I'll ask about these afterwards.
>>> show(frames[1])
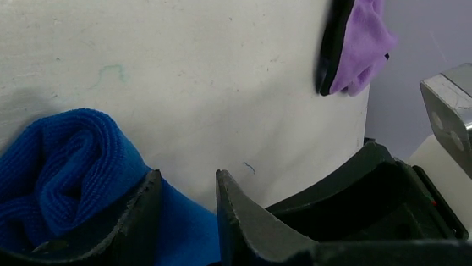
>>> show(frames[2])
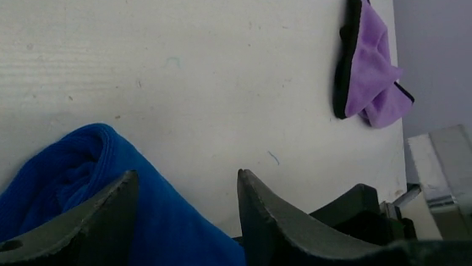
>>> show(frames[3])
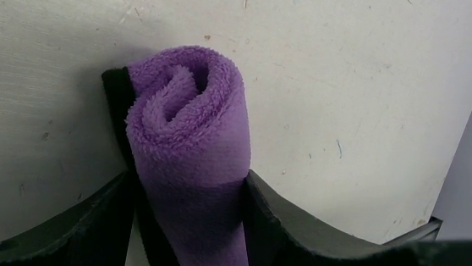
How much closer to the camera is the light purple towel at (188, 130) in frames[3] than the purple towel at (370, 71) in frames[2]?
323 millimetres
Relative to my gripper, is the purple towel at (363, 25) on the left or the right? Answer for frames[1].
right
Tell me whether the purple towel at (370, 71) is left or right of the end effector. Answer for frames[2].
right
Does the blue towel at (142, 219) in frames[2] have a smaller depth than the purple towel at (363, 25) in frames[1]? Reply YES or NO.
YES
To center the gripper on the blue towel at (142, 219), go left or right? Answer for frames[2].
left
